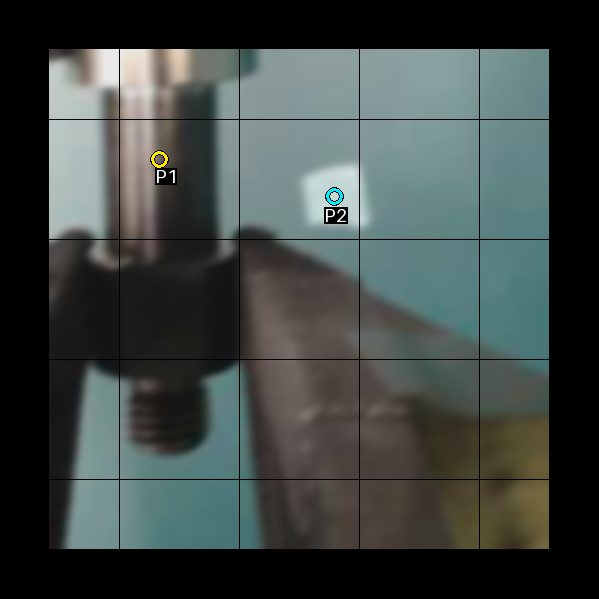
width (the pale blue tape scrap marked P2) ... 0.5 inches.
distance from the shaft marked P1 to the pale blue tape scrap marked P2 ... 3.6 inches.
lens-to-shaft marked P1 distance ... 5.9 inches.
